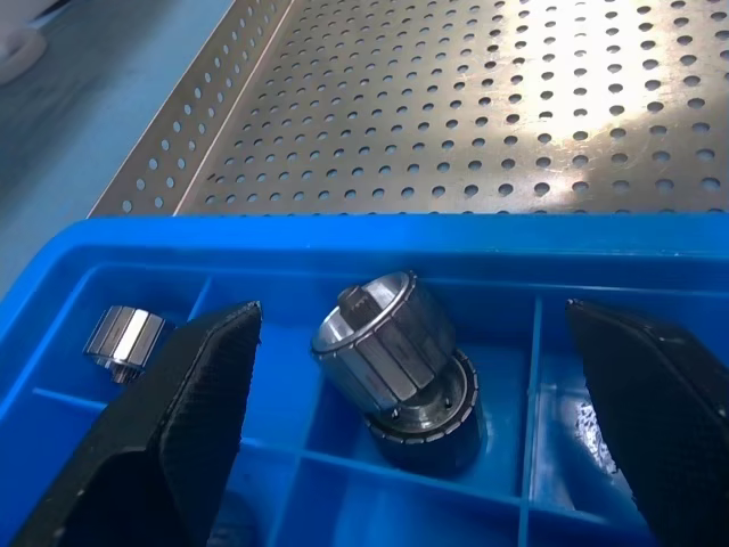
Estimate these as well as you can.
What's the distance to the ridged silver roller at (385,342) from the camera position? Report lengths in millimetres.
Around 111 mm.
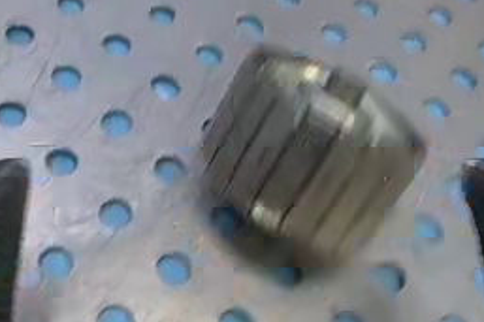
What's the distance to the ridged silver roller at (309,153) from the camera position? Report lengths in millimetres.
Around 121 mm.
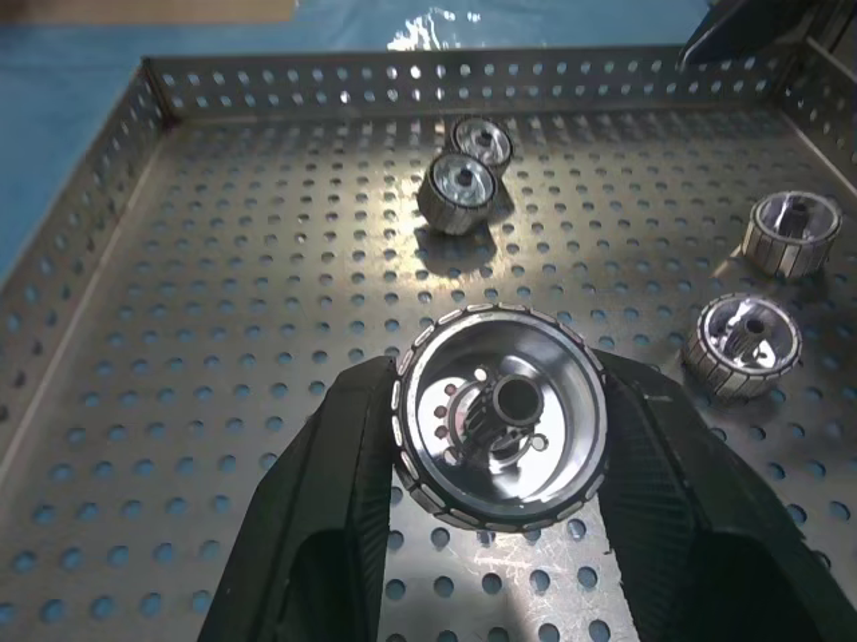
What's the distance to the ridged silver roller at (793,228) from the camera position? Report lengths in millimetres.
Around 227 mm.
